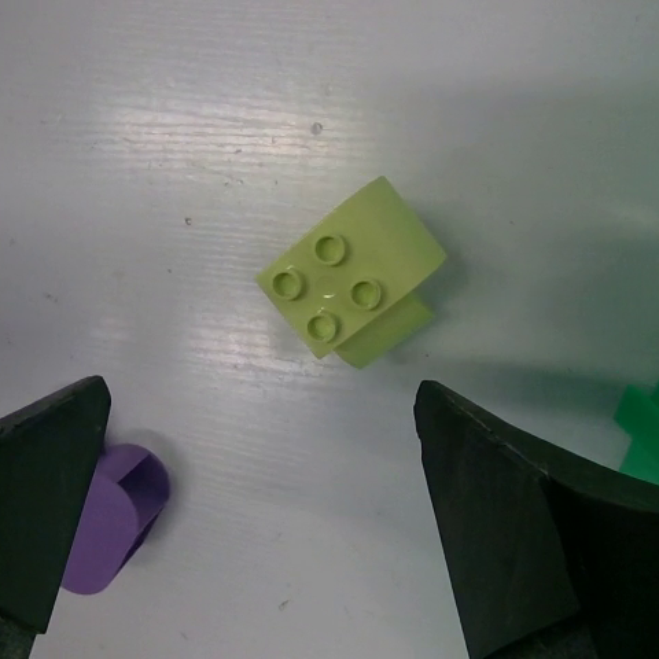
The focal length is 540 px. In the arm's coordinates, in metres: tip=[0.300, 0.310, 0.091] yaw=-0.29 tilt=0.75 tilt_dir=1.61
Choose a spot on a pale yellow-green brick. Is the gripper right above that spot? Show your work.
Pale yellow-green brick: at (353, 290)
Going straight down, the gripper lands at: (317, 343)
Gap right in the image ≈ 0.022 m
Gap up in the image ≈ 0.027 m
Image right, in the arm's axes = (cos(yaw), sin(yaw)) = (cos(-0.29), sin(-0.29)) = (0.958, -0.286)
Image up, in the arm's axes = (-sin(yaw), cos(yaw)) = (0.286, 0.958)
Move = gap right * image right + gap up * image up = 0.022 * (0.958, -0.286) + 0.027 * (0.286, 0.958) = (0.029, 0.020) m
Target = tip + move = (0.300, 0.310) + (0.029, 0.020) = (0.329, 0.330) m
Distance to move = sqrt(0.029^2 + 0.020^2) = 0.035 m
Lined up (within 0.02 m)? 0.035 >= 0.02, so no
